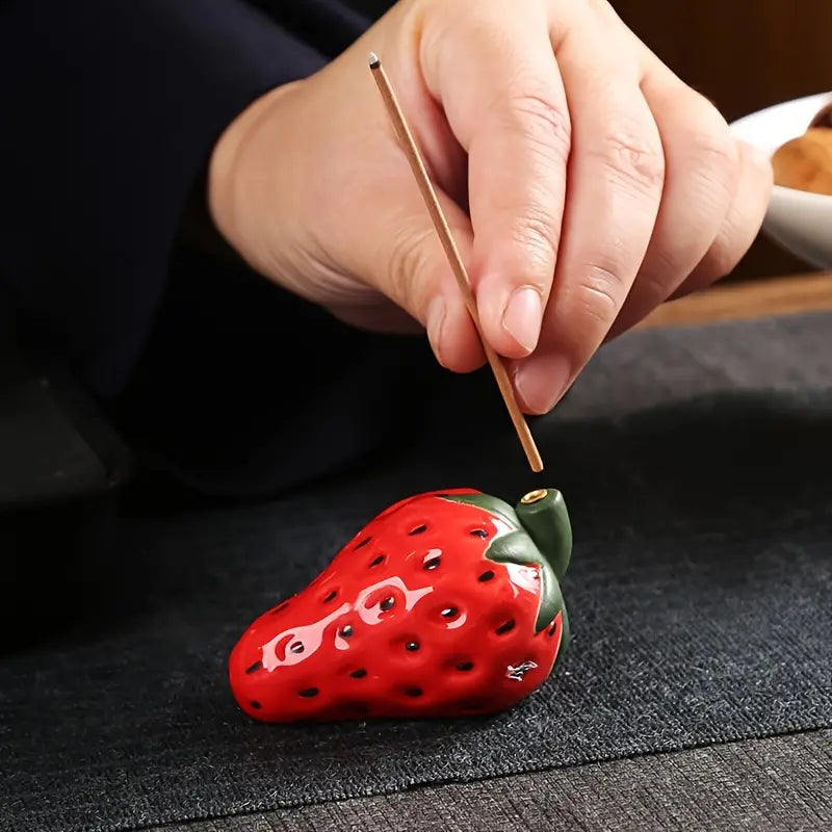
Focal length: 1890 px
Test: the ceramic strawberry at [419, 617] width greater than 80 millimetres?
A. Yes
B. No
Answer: B
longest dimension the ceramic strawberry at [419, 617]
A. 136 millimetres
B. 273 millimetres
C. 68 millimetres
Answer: C
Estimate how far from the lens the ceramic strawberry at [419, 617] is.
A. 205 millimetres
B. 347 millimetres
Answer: B
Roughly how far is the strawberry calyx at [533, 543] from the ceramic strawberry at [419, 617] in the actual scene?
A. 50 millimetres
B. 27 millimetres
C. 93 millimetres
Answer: B
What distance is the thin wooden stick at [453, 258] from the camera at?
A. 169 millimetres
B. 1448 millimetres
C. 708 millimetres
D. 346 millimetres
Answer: D
